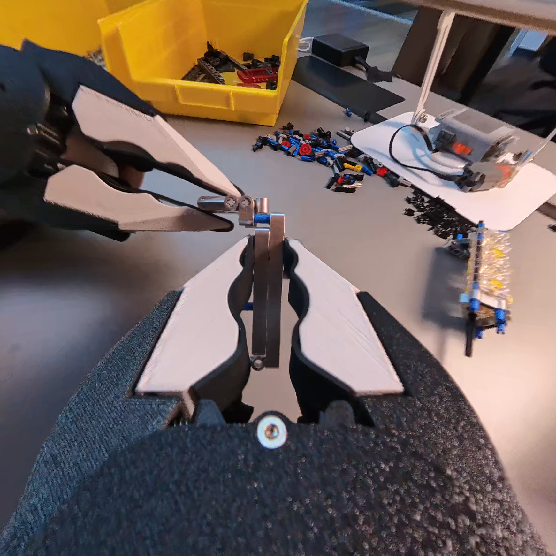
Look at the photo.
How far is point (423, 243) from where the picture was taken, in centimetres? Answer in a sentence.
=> Looking through the camera, point (423, 243) is about 26.4 cm away.
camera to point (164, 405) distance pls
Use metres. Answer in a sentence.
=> The estimated depth of point (164, 405) from the camera is 0.061 m.
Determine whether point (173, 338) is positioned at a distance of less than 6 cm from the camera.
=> No.
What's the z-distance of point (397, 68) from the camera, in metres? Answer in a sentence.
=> From the lens, point (397, 68) is about 1.813 m away.
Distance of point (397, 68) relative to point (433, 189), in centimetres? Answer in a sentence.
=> Measured point to point, point (433, 189) and point (397, 68) are 216.8 cm apart.
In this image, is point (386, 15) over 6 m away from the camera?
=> No.
